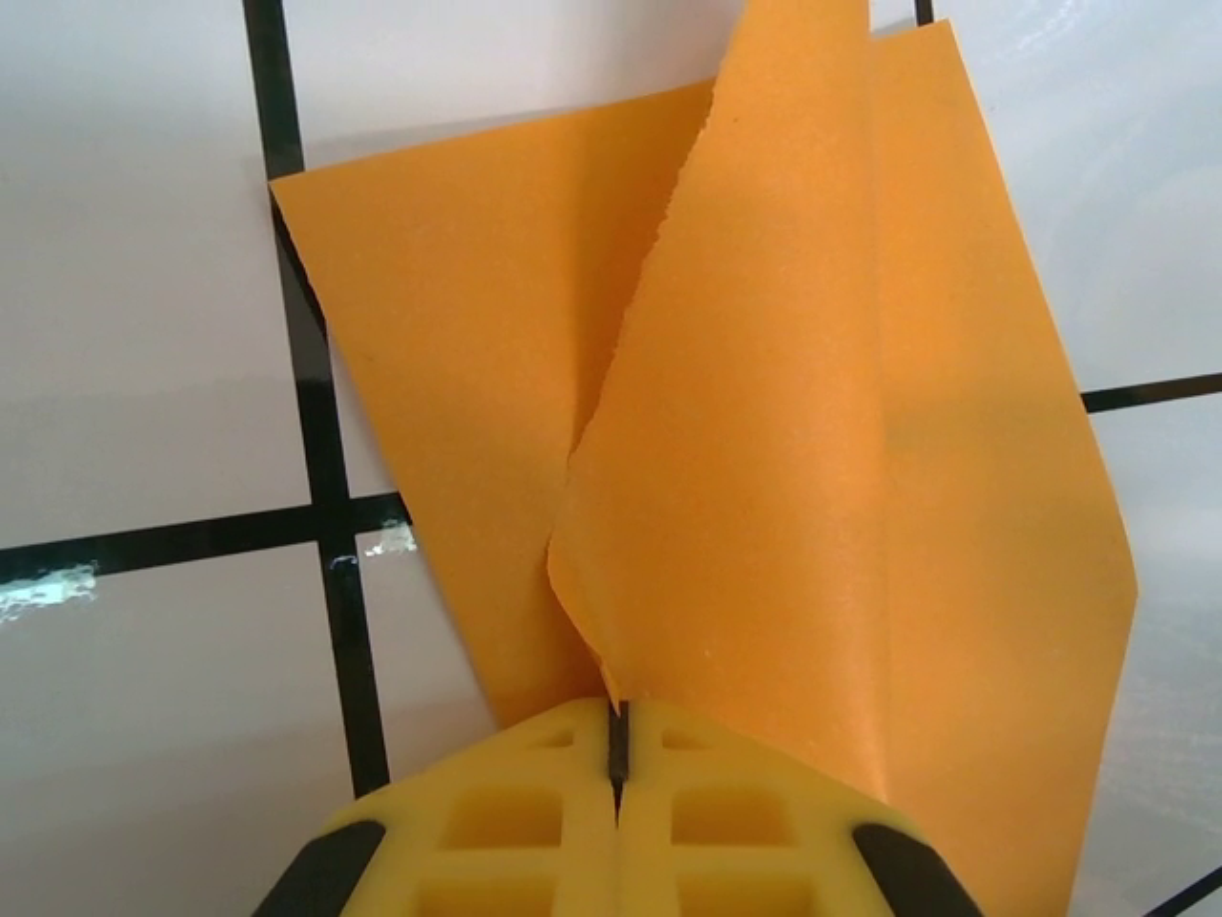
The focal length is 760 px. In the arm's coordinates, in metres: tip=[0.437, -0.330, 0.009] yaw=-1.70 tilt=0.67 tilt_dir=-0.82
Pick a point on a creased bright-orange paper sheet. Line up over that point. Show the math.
Creased bright-orange paper sheet: at (833, 530)
Going straight down, the gripper lands at: (612, 733)
Error right in the picture ~ 0.021 m
Error up in the picture ~ 0.026 m
Picture right, in the arm's axes = (cos(yaw), sin(yaw)) = (cos(-1.70), sin(-1.70)) = (-0.129, -0.992)
Picture up, in the arm's axes = (-sin(yaw), cos(yaw)) = (0.992, -0.129)
Move = error right * picture right + error up * picture up = 0.021 * (-0.129, -0.992) + 0.026 * (0.992, -0.129) = (0.023, -0.024) m
Goal = tip + move = (0.437, -0.330) + (0.023, -0.024) = (0.460, -0.354) m
Length of the move = sqrt(0.023**2 + (-0.024)**2) = 0.033 m
Lined up already (within 0.02 m)? 0.033 >= 0.02, so no
